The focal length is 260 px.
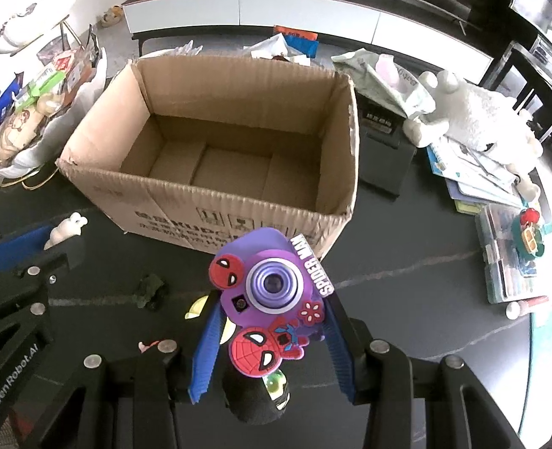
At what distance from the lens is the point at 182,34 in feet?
3.454

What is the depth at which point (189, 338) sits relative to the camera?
8.2 centimetres

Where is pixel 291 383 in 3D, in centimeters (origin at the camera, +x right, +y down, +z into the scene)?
(1.6, 16.5, 23.4)

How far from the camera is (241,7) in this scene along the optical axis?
2.944 feet

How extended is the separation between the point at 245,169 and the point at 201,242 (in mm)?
121

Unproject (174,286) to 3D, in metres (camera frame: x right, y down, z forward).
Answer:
(-0.113, 0.069, 0.270)

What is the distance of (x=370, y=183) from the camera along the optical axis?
328 millimetres

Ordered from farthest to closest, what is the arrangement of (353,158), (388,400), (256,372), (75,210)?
(75,210), (353,158), (256,372), (388,400)

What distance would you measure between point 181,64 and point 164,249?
0.679 ft

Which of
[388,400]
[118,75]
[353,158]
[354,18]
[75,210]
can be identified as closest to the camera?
[388,400]

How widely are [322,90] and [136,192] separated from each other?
0.602ft

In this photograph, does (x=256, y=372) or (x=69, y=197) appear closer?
(x=256, y=372)

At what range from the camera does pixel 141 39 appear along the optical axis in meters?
1.064

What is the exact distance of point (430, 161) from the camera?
13.06 inches

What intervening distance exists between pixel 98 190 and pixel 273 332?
176 millimetres

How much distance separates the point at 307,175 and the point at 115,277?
270 mm

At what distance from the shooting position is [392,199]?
1.075ft

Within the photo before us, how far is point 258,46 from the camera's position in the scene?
0.963 feet

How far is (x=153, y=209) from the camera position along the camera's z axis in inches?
7.37

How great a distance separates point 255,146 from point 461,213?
0.324 metres

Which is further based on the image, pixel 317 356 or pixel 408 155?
pixel 408 155

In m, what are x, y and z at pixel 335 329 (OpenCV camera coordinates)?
(0.023, 0.039, 0.091)

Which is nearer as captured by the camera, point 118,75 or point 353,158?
point 353,158
